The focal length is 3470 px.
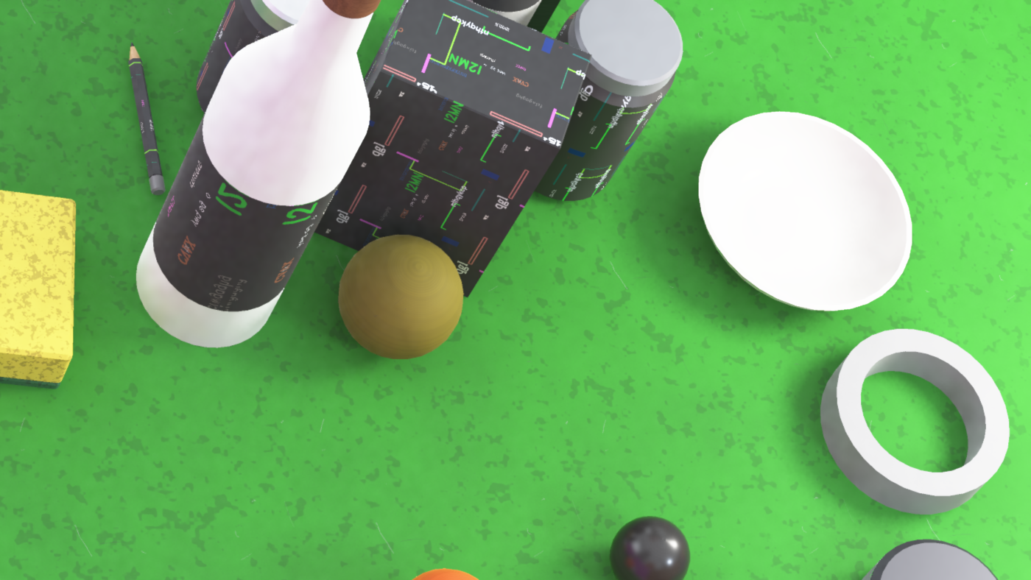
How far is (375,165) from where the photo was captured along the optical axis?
6.001 ft

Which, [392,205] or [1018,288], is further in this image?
[1018,288]

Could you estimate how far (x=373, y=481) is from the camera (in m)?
1.830

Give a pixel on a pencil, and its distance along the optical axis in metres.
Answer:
[146,123], 1.886 metres

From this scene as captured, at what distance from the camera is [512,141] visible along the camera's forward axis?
1.780 m

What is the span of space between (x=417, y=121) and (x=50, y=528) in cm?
28.0

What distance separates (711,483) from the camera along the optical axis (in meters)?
1.896

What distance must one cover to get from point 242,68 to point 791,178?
440 millimetres

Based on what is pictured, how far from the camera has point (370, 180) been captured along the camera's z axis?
72.48 inches

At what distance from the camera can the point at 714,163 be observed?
1.976 meters

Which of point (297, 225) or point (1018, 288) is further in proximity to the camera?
point (1018, 288)

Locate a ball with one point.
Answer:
(649, 550)

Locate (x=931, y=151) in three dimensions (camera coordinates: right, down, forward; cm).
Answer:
(24.7, -8.2, 205.9)

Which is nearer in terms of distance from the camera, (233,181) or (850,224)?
(233,181)

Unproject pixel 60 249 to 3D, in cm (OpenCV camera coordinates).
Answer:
(-23.6, -2.1, 179.8)

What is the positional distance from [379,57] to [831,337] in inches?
12.89

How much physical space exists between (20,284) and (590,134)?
1.069ft

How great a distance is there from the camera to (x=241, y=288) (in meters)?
1.785

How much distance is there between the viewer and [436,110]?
1777 mm
